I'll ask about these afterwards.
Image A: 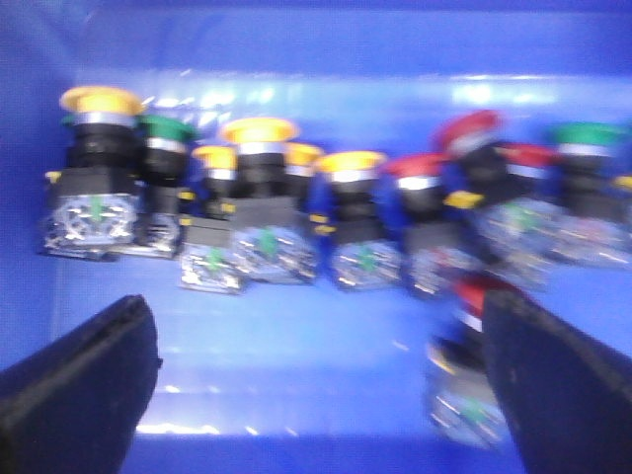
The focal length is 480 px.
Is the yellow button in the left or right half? Left
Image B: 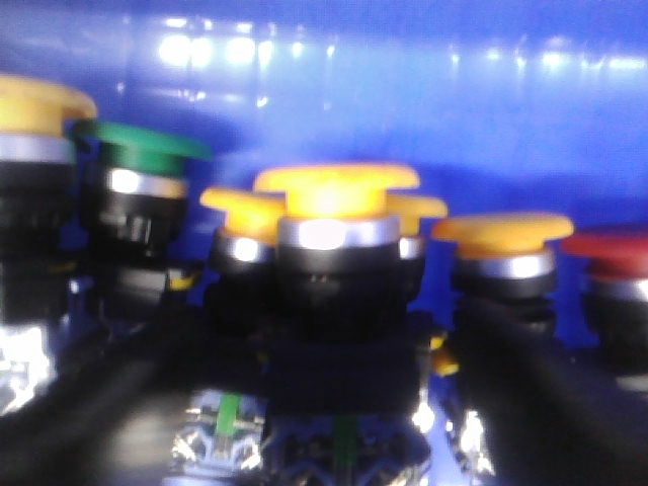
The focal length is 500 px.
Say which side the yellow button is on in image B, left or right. Right
